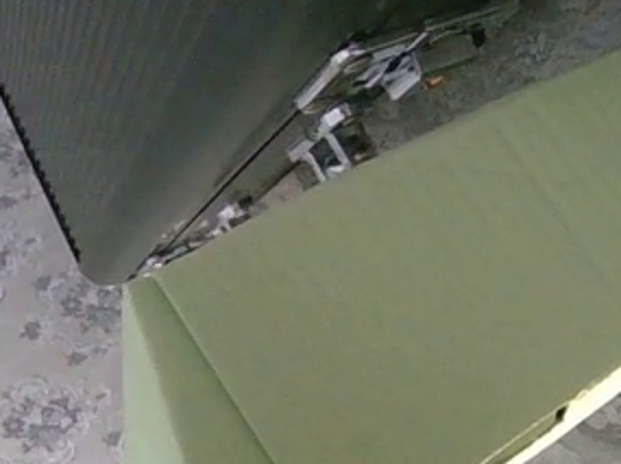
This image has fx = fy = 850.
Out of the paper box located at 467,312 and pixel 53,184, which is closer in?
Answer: Measured from the camera, the closer of the paper box located at 467,312 and pixel 53,184 is the paper box located at 467,312.
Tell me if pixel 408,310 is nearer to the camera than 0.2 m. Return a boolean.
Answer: True
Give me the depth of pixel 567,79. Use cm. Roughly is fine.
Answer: The estimated depth of pixel 567,79 from the camera is 13 cm.
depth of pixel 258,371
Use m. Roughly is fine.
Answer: The distance between the lens and pixel 258,371 is 0.10 m.
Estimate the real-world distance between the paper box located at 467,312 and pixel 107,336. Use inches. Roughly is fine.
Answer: The real-world distance between the paper box located at 467,312 and pixel 107,336 is approximately 20 in.
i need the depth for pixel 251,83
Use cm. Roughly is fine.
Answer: The camera is separated from pixel 251,83 by 16 cm.
